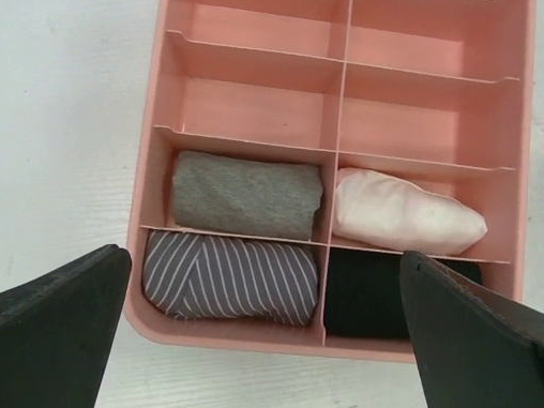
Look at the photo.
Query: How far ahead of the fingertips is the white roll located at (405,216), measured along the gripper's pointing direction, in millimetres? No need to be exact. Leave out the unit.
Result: 113
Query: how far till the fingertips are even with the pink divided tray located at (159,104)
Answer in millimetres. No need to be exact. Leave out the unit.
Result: 142
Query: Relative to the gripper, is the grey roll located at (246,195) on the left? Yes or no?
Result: Yes.
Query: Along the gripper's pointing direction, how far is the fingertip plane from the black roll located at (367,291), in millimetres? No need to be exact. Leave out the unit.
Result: 60
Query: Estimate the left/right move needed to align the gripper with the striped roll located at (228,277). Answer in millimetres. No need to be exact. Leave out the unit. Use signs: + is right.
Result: -26
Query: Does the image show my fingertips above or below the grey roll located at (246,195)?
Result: Below.
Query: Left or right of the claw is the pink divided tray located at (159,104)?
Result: left
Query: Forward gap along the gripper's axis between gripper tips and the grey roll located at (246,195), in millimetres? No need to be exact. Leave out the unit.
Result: 117
